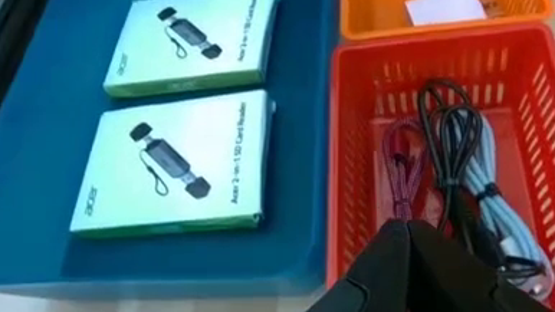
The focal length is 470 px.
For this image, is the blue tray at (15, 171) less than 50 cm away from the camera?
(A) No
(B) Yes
(B)
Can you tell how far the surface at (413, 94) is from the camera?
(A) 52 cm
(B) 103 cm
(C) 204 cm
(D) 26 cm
(D)
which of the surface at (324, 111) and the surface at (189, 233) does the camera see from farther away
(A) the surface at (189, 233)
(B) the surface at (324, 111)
(A)
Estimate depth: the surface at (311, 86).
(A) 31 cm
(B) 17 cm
(A)
